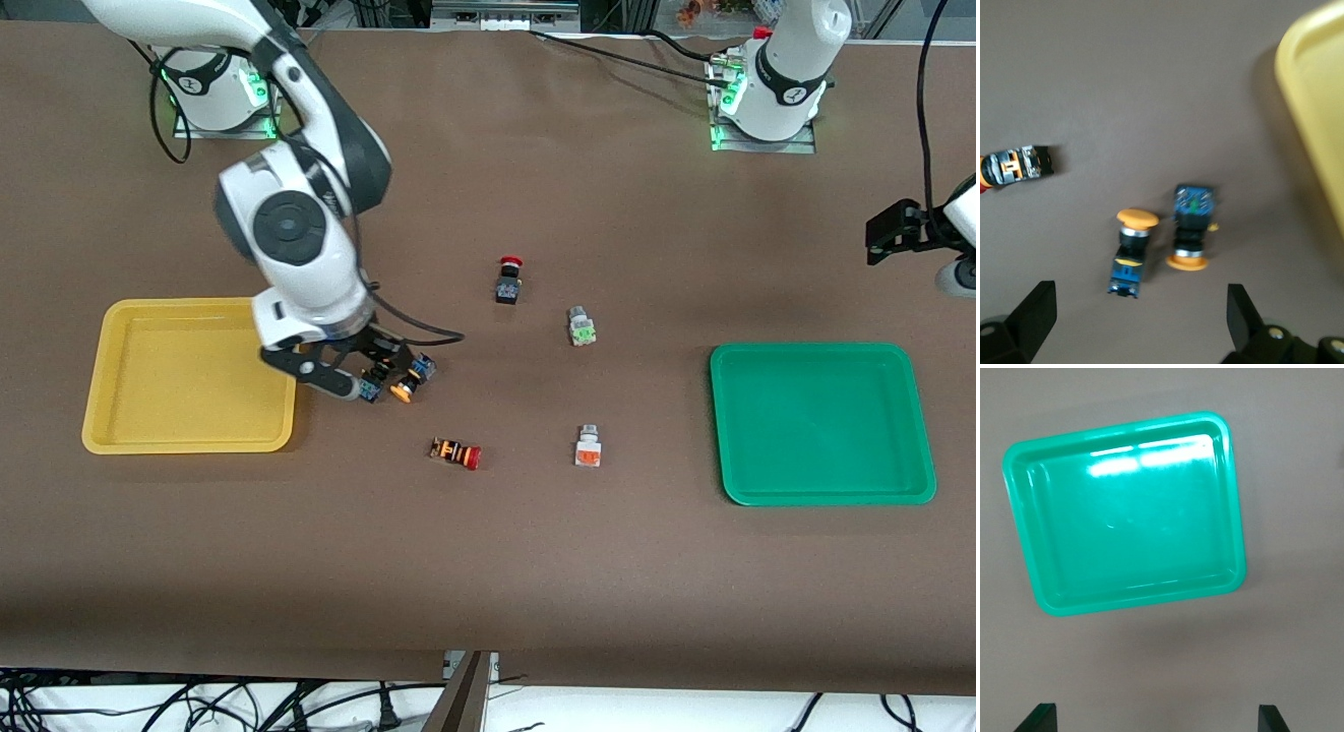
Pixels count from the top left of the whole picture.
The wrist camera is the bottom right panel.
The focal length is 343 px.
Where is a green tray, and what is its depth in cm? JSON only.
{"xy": [1125, 513], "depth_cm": 53.0}
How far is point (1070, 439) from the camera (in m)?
0.482
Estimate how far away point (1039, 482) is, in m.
0.522
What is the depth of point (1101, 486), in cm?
52.2
